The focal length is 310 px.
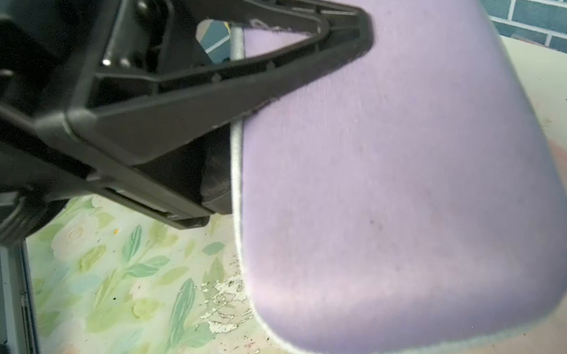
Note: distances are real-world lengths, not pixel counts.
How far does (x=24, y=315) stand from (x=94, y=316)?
10.1 cm

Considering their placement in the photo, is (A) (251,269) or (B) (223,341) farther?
(B) (223,341)

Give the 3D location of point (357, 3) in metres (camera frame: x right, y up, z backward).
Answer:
(0.028, 0.060, -0.108)

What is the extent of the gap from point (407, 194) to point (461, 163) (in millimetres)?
16

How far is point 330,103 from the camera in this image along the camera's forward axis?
8.5 cm

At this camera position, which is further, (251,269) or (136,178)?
(136,178)

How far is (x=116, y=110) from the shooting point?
84mm

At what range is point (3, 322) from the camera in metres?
0.44

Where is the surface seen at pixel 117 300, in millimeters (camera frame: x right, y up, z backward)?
(-186, -131, -399)

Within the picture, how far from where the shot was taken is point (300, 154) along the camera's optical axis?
3.20 inches

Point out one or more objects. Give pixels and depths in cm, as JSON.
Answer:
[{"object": "lilac sleeve", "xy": [391, 143], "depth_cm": 7.5}]

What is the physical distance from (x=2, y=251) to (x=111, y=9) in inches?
22.16

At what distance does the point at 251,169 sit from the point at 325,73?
1.37 inches

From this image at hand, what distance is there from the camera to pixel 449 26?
94 millimetres

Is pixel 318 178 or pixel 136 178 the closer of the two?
pixel 318 178

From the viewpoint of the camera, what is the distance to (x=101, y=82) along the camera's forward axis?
0.283 ft

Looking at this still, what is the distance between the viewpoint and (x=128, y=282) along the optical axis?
0.41m

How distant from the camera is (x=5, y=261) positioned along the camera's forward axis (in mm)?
503
